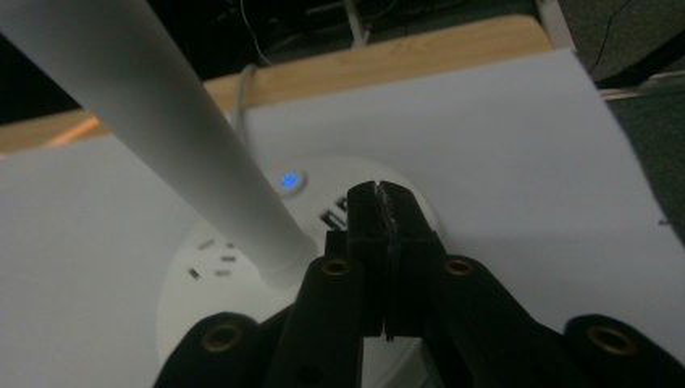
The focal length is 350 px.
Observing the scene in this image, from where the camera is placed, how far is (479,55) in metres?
0.269

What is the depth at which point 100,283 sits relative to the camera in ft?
0.658

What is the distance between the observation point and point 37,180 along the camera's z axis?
306mm

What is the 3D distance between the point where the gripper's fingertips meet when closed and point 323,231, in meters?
0.029

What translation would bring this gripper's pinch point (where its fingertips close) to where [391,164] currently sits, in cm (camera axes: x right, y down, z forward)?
(1.9, -2.3, 8.1)

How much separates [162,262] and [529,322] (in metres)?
0.193

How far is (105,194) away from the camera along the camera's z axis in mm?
259

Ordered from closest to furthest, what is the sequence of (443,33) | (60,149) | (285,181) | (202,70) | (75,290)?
(285,181) → (75,290) → (443,33) → (60,149) → (202,70)

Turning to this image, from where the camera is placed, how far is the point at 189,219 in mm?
214

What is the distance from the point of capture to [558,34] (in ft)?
4.058

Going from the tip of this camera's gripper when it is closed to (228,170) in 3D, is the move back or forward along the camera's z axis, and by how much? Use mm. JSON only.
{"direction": "back", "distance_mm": 22}

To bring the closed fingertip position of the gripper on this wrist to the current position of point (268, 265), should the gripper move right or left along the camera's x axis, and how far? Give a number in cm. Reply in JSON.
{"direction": "left", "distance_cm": 3.4}

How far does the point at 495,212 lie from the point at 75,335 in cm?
21.9

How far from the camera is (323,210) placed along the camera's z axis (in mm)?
146

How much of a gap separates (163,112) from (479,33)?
28.7cm

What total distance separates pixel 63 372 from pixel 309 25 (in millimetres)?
1849

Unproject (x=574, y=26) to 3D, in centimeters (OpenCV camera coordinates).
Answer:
(83.5, -60.0, 125.1)

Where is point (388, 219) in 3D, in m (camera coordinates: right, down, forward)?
(0.011, 0.006, 0.085)

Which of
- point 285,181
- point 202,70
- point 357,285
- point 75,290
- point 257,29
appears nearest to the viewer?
point 357,285

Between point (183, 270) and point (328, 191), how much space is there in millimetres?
70

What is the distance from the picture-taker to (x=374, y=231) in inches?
3.17

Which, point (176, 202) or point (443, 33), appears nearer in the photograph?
point (176, 202)

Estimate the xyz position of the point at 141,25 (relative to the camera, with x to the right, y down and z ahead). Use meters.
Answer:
(-0.038, -0.032, 0.065)

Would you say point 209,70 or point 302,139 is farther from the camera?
point 209,70

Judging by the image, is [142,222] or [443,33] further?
[443,33]

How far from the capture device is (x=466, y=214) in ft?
0.525

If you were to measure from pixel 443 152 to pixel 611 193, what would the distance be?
0.247 feet
